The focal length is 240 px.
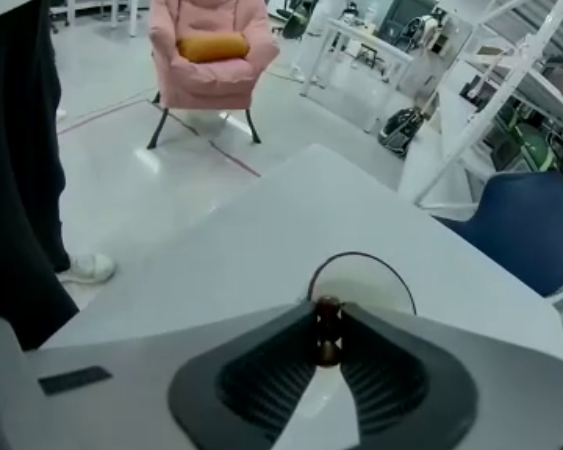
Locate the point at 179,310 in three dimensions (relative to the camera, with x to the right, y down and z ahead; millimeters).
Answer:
(-90, 74, 205)

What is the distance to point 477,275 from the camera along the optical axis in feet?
0.970

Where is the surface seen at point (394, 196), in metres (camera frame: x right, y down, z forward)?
(0.191, -0.047, 0.367)

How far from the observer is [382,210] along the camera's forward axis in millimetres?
339

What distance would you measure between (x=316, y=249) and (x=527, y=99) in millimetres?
1833

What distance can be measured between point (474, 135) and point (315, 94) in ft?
6.646

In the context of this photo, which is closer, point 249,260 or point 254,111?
point 249,260

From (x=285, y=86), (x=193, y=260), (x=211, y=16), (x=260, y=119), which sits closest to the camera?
(x=193, y=260)

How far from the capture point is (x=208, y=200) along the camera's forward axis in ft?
3.693

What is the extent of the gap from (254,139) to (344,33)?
128.5 cm

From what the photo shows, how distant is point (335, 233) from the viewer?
0.295 meters

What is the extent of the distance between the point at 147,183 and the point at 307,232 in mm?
1065

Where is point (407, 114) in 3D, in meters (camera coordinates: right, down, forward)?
(1.095, -0.976, 1.748)

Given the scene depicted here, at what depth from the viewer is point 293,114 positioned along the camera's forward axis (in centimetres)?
185.4

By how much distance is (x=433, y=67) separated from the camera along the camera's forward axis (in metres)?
3.595

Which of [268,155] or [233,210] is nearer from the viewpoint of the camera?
[233,210]

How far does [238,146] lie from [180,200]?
531 mm

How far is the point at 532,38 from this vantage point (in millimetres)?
421

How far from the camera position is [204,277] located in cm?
22.9

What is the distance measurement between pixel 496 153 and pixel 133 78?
253.4 cm

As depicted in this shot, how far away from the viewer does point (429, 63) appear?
11.760 feet

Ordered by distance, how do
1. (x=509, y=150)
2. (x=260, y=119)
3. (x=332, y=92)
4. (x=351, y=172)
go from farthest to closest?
(x=332, y=92)
(x=260, y=119)
(x=509, y=150)
(x=351, y=172)
